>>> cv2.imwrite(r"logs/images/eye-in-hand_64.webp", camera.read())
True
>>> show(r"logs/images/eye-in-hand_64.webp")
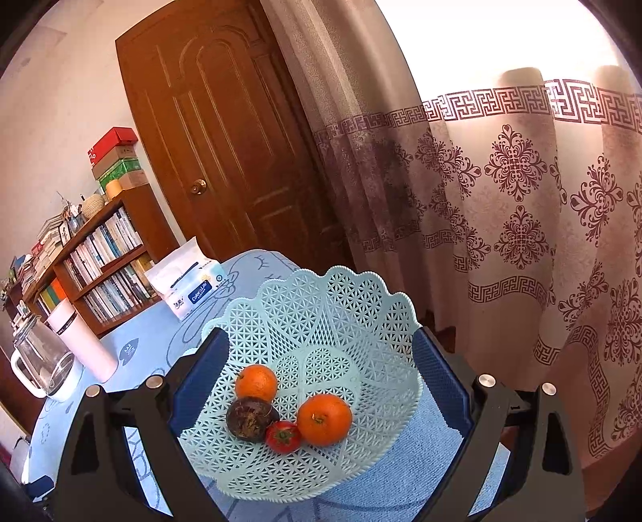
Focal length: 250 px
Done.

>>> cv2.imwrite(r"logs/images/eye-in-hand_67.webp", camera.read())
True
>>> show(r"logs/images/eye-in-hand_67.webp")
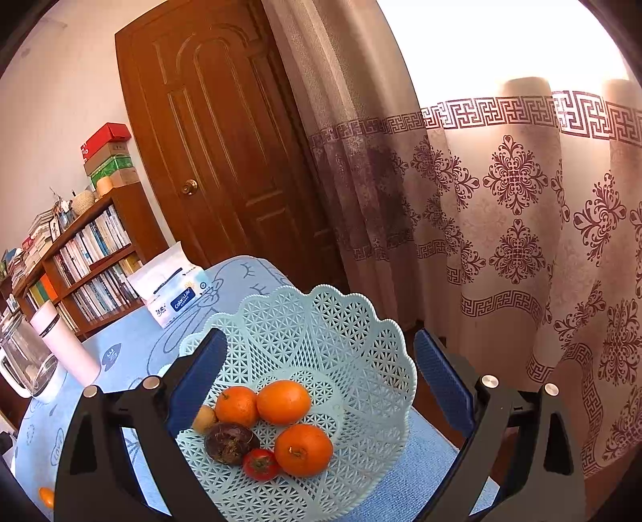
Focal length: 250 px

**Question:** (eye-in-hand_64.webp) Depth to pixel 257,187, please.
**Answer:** 1.091 m

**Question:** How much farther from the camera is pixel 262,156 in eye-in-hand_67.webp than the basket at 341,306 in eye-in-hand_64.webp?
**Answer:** 0.783 m

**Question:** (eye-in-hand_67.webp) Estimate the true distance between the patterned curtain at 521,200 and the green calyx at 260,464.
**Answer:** 0.518 m

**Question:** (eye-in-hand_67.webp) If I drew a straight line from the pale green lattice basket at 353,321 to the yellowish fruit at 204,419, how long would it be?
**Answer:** 0.150 m

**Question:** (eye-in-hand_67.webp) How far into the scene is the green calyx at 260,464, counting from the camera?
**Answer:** 0.118 m

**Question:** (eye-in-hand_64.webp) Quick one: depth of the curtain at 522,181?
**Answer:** 0.323 m

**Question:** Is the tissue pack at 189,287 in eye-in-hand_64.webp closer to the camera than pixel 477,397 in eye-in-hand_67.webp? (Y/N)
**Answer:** N

